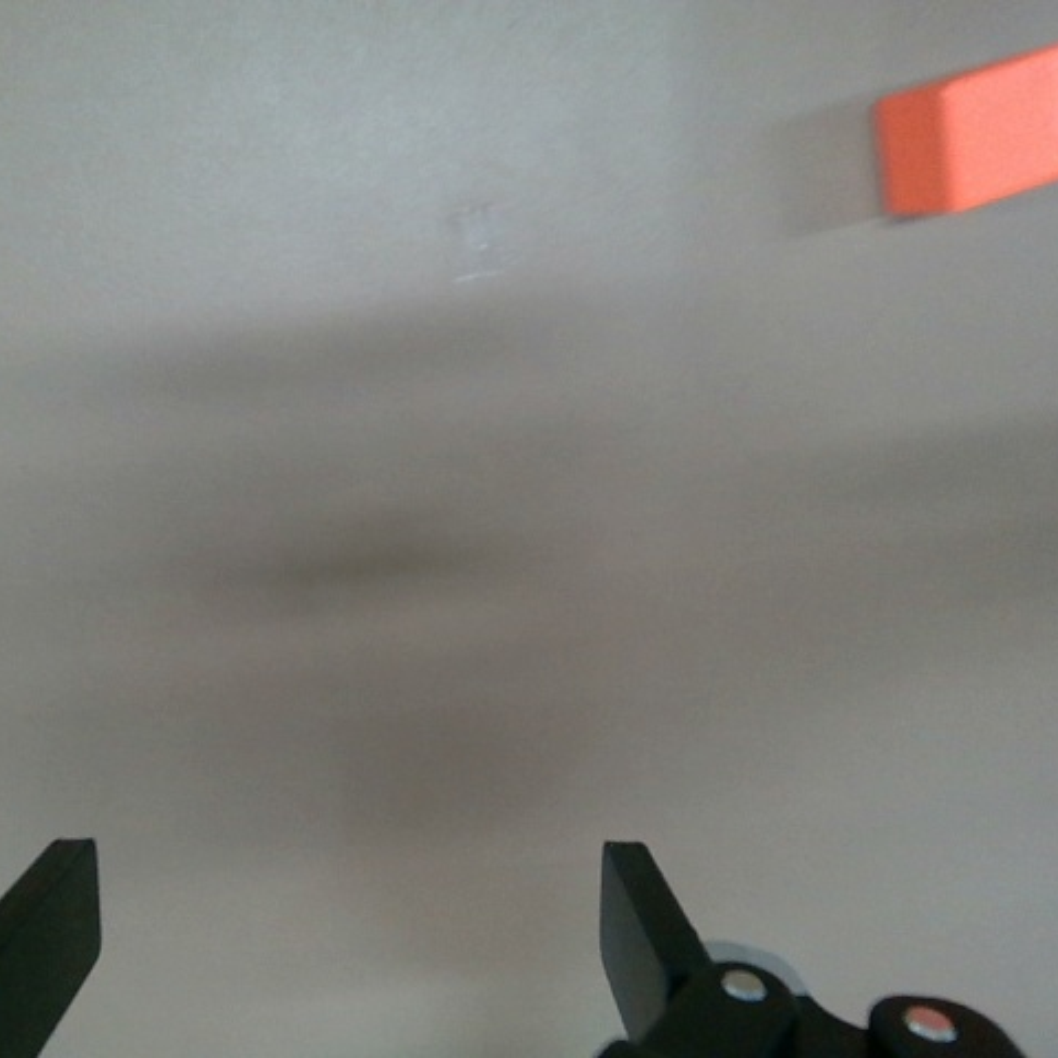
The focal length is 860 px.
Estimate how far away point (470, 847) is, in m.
0.496
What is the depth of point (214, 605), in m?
0.437
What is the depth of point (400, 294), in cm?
39.0
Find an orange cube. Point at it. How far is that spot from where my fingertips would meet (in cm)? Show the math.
Where the fingertips would meet: at (352, 861), depth: about 16.4 cm
Orange cube: at (975, 137), depth: about 33.3 cm
Ahead = object depth - fingertip depth = 33.3 - 16.4 = 16.9 cm
Right of the fingertips: about 23.4 cm
Down from the fingertips: about -22.0 cm
Straight-line distance = sqrt(ahead^2 + right^2 + down^2) = sqrt(16.9^2 + 23.4^2 + (-22.0)^2) = 36.3 cm
